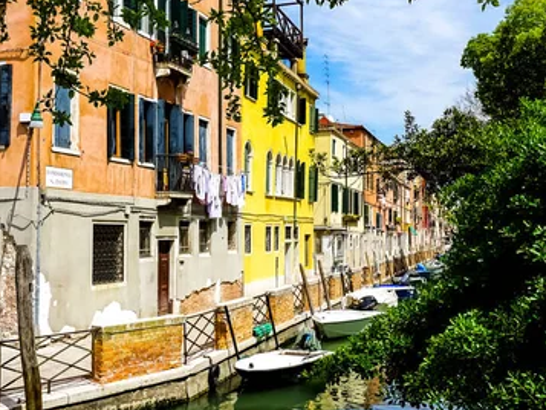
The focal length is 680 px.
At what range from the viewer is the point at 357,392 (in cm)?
1421

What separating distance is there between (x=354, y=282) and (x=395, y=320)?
78.2 feet

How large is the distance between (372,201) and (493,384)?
40.9 m

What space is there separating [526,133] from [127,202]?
11104 mm

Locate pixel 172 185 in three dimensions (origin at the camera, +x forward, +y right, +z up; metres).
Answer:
(16.52, -2.46, 0.46)

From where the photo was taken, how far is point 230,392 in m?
13.2

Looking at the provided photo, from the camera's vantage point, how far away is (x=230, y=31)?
18.0ft

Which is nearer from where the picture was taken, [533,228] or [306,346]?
[533,228]

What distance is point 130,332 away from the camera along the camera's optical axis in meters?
10.4

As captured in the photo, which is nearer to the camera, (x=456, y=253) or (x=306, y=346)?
(x=456, y=253)

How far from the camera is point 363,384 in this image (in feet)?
49.5

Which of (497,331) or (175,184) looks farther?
(175,184)

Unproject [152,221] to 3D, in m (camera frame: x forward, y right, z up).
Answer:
(16.13, -2.88, -0.39)

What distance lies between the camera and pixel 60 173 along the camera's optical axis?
1304cm

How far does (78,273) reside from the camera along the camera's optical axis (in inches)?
527

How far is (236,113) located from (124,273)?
376 inches

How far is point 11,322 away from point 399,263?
37.2 metres

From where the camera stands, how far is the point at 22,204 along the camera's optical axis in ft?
41.1

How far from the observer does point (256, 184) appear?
23.3 metres

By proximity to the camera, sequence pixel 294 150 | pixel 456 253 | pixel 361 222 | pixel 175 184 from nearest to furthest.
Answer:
pixel 456 253
pixel 175 184
pixel 294 150
pixel 361 222

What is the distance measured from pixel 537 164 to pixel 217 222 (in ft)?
51.3

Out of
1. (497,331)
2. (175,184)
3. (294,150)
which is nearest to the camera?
(497,331)

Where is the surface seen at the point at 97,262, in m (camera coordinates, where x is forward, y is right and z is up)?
(14.18, -3.70, -1.21)
